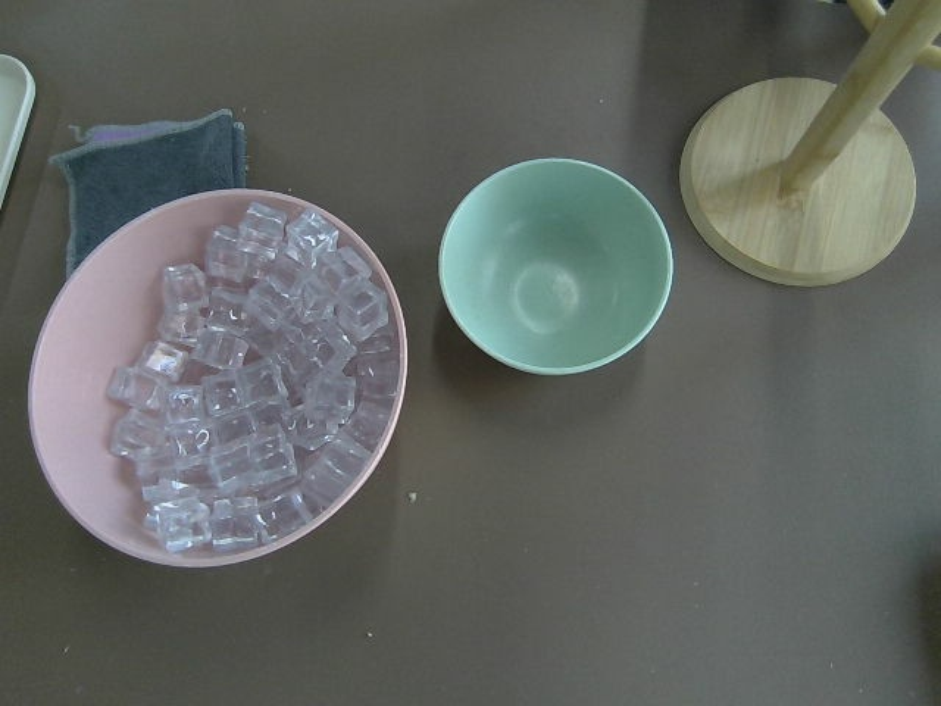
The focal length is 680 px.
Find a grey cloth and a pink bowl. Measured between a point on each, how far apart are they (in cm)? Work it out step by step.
Grey cloth: at (147, 168), depth ≈ 48.5 cm
Pink bowl: at (65, 366), depth ≈ 37.1 cm
Difference in the image plane ≈ 13.9 cm
Depth difference = 48.5 - 37.1 = 11.4 cm
Distance = √(difference in the image plane² + depth difference²) = √(13.9² + 11.4²) = 18.0 cm
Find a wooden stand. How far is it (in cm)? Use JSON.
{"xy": [802, 184], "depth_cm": 43.8}
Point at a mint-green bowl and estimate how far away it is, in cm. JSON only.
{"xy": [556, 278], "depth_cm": 43.9}
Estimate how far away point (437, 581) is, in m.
0.41
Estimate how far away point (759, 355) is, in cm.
42.9
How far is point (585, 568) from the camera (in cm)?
40.1
